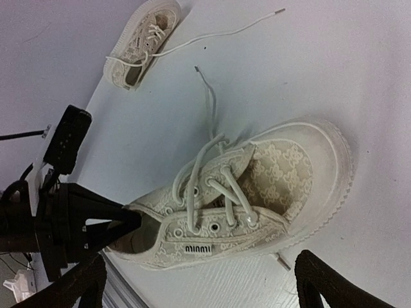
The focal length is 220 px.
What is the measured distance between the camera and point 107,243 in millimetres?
190

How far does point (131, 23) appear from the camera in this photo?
0.420 m

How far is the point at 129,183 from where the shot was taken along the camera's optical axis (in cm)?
38.4

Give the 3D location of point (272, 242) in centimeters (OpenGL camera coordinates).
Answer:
(5.8, -7.2, -16.5)

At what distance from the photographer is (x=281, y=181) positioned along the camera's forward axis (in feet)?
0.555

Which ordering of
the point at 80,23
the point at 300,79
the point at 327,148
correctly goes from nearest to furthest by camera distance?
the point at 327,148 → the point at 300,79 → the point at 80,23

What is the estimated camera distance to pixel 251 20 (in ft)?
1.102

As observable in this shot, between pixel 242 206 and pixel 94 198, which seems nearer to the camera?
pixel 242 206

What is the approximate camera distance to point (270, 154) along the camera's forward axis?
0.568ft

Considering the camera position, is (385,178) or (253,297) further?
(253,297)

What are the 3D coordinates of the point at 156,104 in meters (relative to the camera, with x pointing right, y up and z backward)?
(-0.085, 0.095, -0.411)

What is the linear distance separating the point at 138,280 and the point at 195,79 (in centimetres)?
34.7

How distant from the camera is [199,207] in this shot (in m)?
0.174

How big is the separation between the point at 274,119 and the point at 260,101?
1.32 inches

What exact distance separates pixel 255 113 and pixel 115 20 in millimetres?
669

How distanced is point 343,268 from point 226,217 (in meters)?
0.133

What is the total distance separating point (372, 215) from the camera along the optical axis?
161mm
